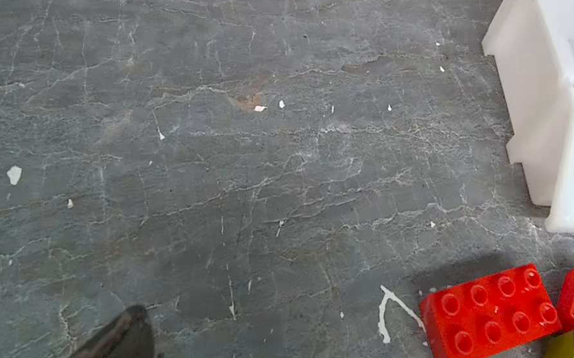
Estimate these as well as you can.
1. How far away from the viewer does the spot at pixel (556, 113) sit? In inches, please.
8.4 in.
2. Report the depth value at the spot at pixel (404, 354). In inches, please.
8.9 in.
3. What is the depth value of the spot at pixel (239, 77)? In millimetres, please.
294 mm.
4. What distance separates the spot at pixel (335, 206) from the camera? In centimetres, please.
25.7 cm.
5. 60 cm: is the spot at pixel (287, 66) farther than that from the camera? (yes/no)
No.
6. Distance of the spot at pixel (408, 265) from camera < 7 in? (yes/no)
No.
